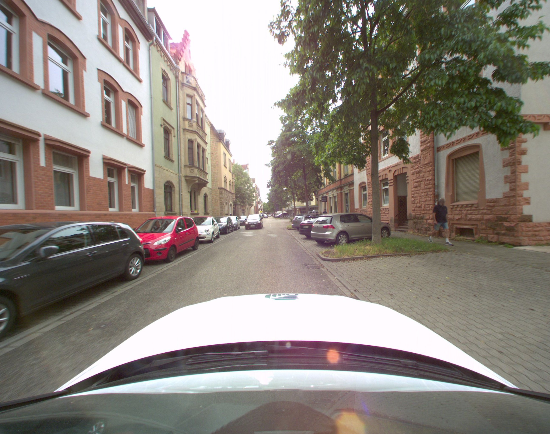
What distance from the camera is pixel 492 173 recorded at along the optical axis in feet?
25.0

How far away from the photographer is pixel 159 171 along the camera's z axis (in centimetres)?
1265

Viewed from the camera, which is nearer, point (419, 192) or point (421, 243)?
point (421, 243)

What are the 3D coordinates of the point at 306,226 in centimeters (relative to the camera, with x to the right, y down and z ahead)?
(161, 61, 1193)

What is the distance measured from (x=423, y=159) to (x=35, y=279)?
13.9 meters

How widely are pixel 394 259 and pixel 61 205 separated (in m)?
11.0

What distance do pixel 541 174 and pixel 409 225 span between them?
5.49 metres

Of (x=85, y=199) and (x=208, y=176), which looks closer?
(x=85, y=199)

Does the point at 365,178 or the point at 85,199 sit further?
the point at 365,178

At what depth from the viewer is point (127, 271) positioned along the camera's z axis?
15.8 ft

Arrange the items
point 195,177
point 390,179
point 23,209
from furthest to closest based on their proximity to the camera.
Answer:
point 195,177 → point 390,179 → point 23,209

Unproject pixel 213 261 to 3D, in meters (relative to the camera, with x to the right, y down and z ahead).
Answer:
(-2.13, 1.47, 6.69)

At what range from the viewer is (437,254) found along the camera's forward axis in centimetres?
644

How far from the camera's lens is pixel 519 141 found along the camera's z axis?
6.92m

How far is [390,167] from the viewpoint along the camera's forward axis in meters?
13.6

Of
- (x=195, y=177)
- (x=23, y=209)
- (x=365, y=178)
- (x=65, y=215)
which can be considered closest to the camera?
(x=23, y=209)

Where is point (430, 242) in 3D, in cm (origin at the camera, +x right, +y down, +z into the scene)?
(566, 98, 771)

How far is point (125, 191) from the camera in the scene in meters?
9.58

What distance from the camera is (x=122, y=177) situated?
31.0 ft

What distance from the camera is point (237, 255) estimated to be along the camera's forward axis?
314 inches

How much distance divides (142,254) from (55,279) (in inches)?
89.3

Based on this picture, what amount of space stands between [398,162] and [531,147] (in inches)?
232

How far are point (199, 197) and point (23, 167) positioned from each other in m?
13.5
